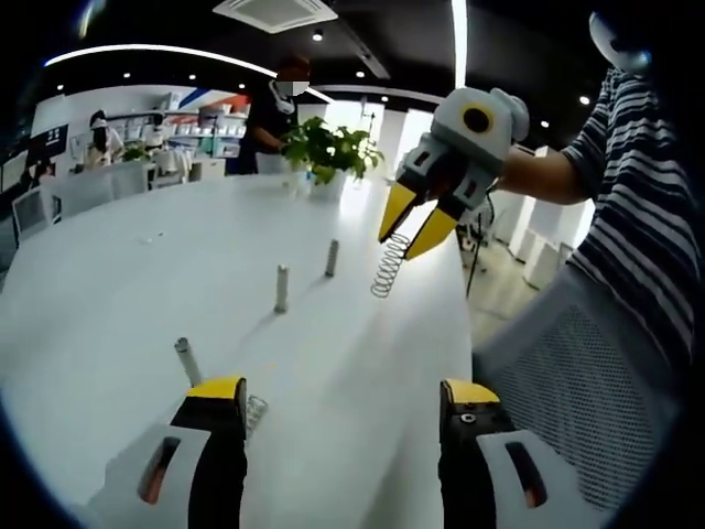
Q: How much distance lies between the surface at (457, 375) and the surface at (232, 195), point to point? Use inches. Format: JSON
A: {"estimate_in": 32.6}
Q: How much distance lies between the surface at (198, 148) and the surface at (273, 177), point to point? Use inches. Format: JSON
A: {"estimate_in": 124.9}
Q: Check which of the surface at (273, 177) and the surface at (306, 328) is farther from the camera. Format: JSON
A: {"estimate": "surface at (273, 177)"}
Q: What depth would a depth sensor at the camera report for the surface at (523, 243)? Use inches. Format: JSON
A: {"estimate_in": 147.8}
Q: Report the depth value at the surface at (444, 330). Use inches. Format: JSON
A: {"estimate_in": 11.3}
